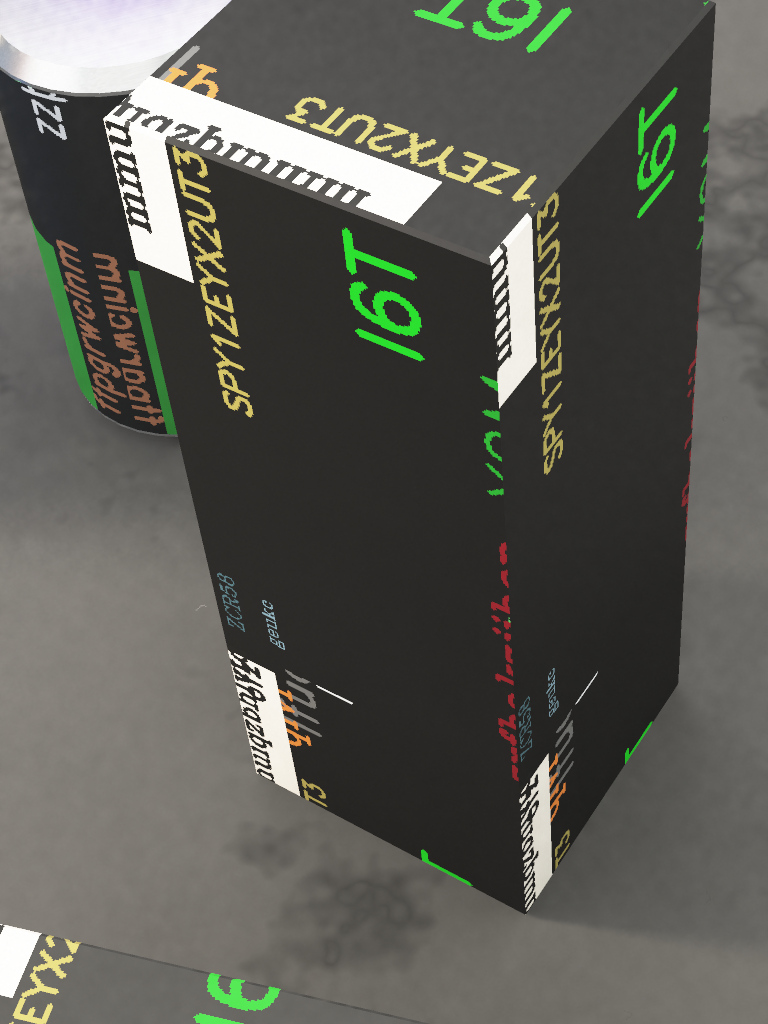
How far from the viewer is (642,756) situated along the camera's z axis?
46.3cm

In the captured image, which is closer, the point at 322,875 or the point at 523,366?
the point at 523,366

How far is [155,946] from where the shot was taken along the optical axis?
0.442 meters

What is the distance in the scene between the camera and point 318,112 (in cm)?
31.7

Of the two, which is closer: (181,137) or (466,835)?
(181,137)

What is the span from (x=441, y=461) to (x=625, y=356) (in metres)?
0.044

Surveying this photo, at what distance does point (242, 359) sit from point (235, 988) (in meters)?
0.114

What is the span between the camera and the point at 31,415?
55.0 centimetres

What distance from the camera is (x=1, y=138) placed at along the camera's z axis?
0.629 meters

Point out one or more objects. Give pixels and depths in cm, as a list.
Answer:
- box [435,392]: 32.2 cm

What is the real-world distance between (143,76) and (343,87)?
0.139 meters

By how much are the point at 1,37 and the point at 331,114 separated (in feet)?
0.553

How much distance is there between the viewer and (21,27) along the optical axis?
45.9 centimetres

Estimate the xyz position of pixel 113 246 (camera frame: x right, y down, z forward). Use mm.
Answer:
(-65, -64, 484)

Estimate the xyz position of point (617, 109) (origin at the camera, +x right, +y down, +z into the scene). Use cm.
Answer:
(3.6, -6.2, 31.2)

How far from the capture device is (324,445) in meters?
0.352

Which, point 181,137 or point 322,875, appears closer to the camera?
point 181,137

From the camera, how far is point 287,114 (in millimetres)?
317
